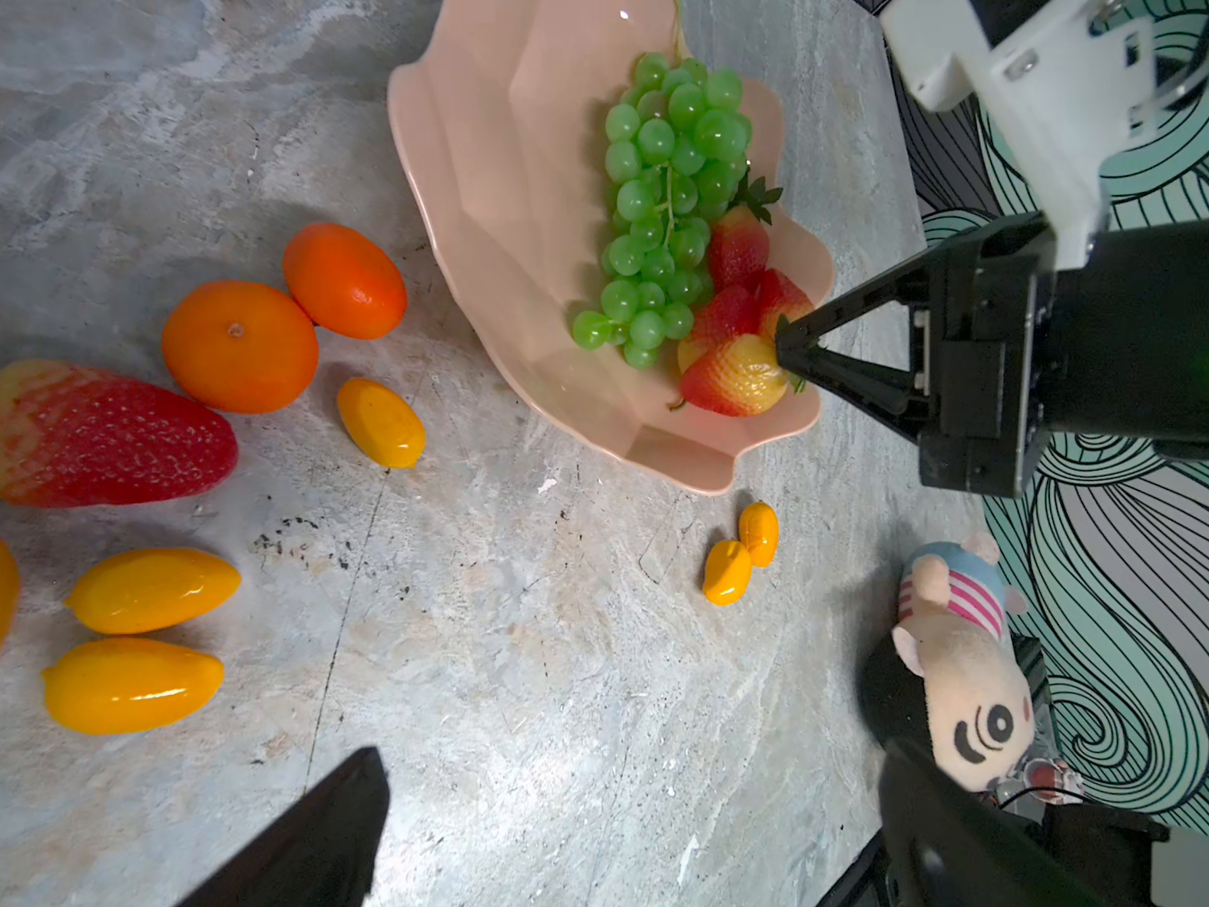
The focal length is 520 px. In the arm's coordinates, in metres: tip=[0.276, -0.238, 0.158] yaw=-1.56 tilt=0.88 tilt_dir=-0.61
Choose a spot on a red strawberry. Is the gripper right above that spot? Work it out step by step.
Red strawberry: pixel (60, 435)
Where the gripper would land: (417, 673)
Gap right in the picture ≈ -0.107 m
Gap up in the picture ≈ 0.070 m
Picture right, in the arm's axes = (cos(yaw), sin(yaw)) = (cos(-1.56), sin(-1.56)) = (0.011, -1.000)
Picture up, in the arm's axes = (-sin(yaw), cos(yaw)) = (1.000, 0.011)
Move = gap right × picture right + gap up × picture up = -0.107 × (0.011, -1.000) + 0.070 × (1.000, 0.011) = (0.069, 0.108) m
Goal = tip + move = (0.276, -0.238) + (0.069, 0.108) = (0.345, -0.130) m
Length of the move = √(0.069² + 0.108²) = 0.128 m
Lined up (within 0.02 m)? 0.128 ≥ 0.02, so no
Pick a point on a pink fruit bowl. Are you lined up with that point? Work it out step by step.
Pink fruit bowl: pixel (495, 105)
Where the gripper would land: (417, 673)
Gap right in the picture ≈ 0.007 m
Gap up in the picture ≈ 0.237 m
Picture right, in the arm's axes = (cos(yaw), sin(yaw)) = (cos(-1.56), sin(-1.56)) = (0.011, -1.000)
Picture up, in the arm's axes = (-sin(yaw), cos(yaw)) = (1.000, 0.011)
Move = gap right × picture right + gap up × picture up = 0.007 × (0.011, -1.000) + 0.237 × (1.000, 0.011) = (0.237, -0.004) m
Goal = tip + move = (0.276, -0.238) + (0.237, -0.004) = (0.513, -0.242) m
Length of the move = √(0.237² + (-0.004)²) = 0.237 m
Lined up (within 0.02 m)? 0.237 ≥ 0.02, so no
